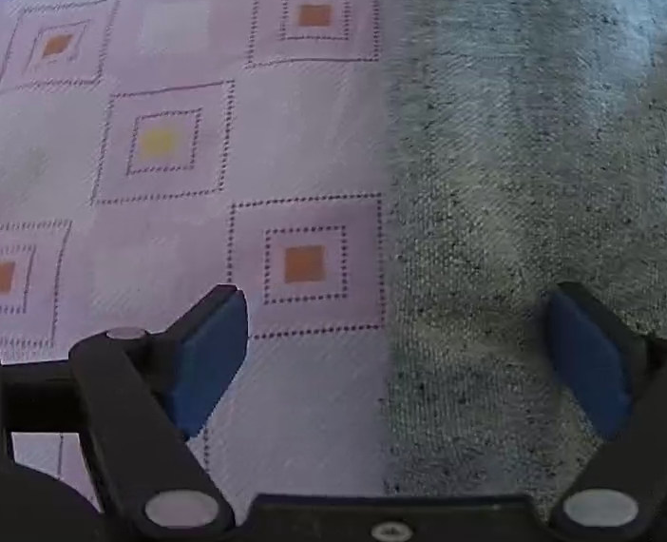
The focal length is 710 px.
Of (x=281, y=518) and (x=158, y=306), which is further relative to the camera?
(x=158, y=306)

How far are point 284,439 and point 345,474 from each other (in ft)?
0.054

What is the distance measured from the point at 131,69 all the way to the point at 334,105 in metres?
0.068

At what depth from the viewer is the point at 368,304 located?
0.593 ft

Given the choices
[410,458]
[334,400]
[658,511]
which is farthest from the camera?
[334,400]

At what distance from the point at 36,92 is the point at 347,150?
10.4 cm

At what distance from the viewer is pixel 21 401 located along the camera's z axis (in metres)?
0.094

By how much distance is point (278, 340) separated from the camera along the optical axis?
0.178 meters

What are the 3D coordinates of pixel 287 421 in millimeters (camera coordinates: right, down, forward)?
(-11, 37, 172)

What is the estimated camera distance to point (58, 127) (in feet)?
0.680

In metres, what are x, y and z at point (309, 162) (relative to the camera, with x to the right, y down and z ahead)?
(-0.007, -0.031, 0.202)

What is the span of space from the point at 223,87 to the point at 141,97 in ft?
0.087

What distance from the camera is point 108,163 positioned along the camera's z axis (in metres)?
0.203

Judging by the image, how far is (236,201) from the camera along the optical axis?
19.8 cm

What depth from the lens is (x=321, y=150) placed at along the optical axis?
20.3 centimetres

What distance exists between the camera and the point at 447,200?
0.522 feet

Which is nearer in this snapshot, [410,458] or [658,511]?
[658,511]

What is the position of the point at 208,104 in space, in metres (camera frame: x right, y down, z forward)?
(-0.039, -0.050, 0.214)

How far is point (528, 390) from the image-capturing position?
148 millimetres

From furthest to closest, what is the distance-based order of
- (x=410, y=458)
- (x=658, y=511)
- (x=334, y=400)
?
(x=334, y=400) > (x=410, y=458) > (x=658, y=511)

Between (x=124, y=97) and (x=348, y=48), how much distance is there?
2.84 inches

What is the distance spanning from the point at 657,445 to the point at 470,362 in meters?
0.078

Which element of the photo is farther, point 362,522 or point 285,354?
point 285,354
